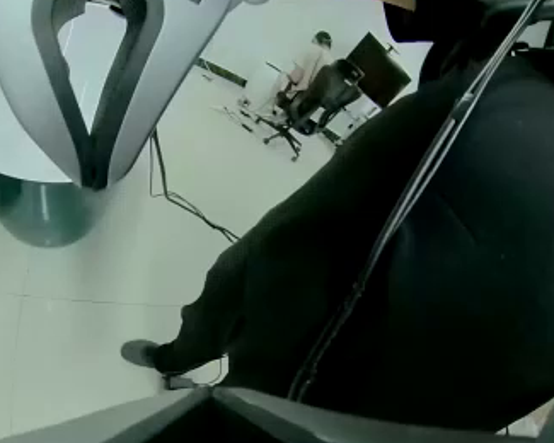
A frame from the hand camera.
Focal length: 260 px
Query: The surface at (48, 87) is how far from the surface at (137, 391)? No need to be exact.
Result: 151 centimeters
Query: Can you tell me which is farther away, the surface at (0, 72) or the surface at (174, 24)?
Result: the surface at (174, 24)
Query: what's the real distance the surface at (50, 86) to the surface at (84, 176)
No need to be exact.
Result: 4 centimeters
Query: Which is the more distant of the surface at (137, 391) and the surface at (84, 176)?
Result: the surface at (137, 391)
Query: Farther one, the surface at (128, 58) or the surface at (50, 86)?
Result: the surface at (128, 58)
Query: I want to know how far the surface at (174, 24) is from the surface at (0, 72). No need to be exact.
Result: 7 centimeters
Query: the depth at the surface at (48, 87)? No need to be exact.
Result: 6 centimeters
